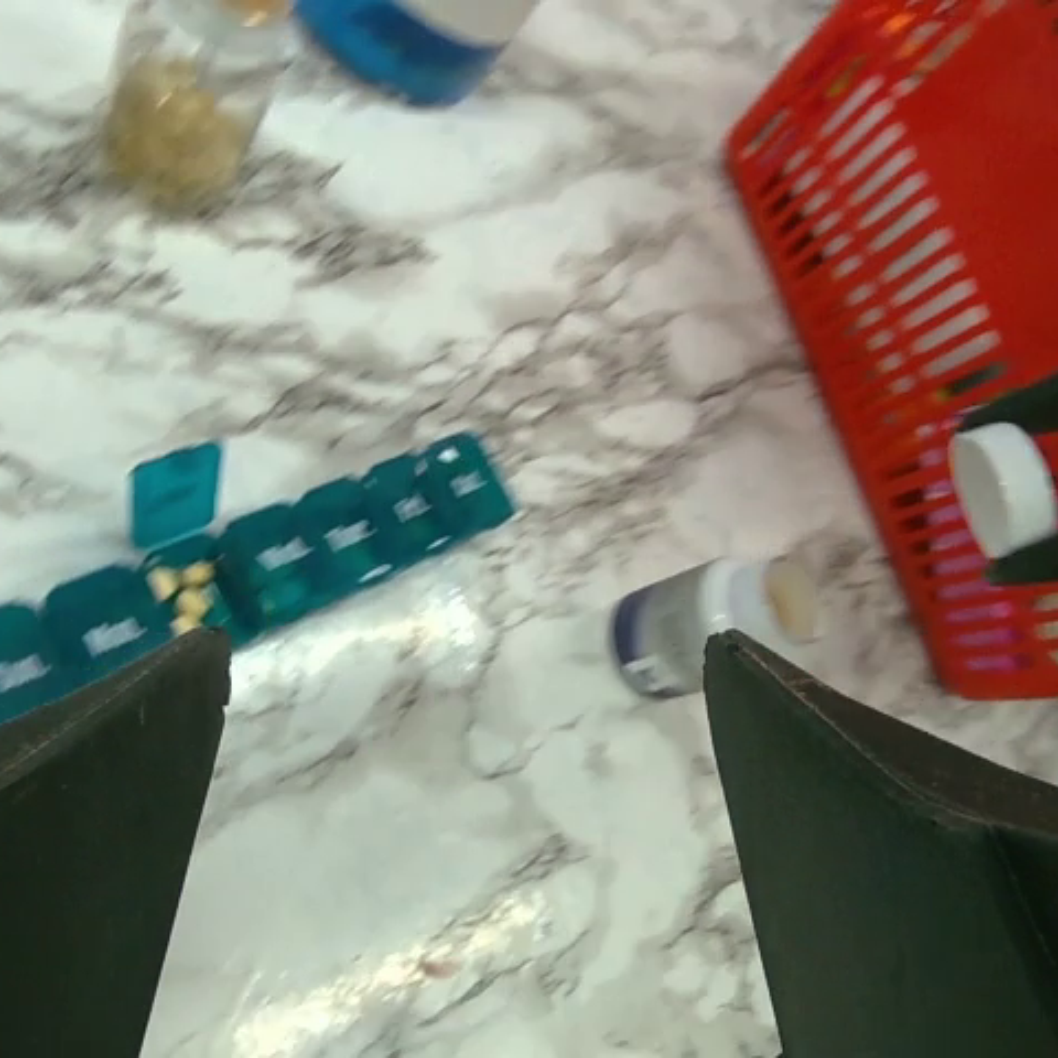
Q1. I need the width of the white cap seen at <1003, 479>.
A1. 23 mm.

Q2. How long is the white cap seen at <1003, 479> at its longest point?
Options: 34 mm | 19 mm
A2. 34 mm

